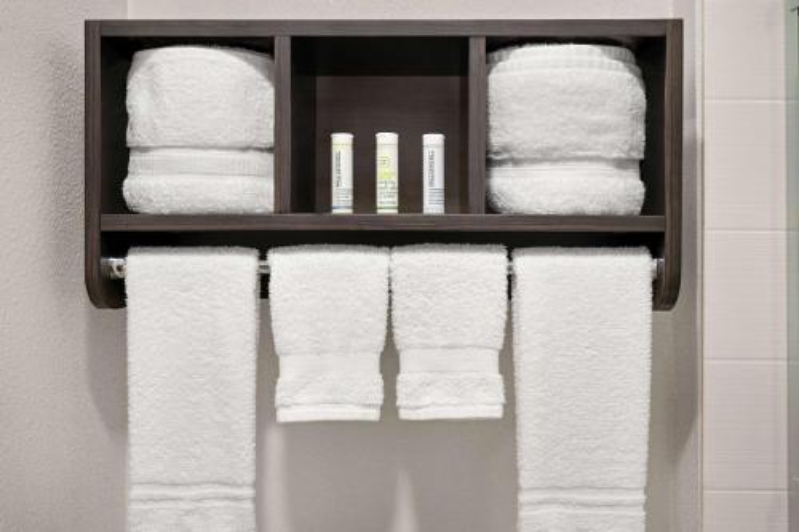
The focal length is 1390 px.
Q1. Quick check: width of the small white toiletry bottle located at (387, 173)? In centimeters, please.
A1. 2.3 centimeters

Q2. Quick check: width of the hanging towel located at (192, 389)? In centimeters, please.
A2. 12.5 centimeters

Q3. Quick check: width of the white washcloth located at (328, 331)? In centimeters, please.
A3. 11.3 centimeters

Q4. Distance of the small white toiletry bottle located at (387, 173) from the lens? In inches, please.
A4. 55.9 inches

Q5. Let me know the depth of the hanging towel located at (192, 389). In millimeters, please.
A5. 1395 millimeters

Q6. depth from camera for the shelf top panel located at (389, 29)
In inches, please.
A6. 55.0 inches

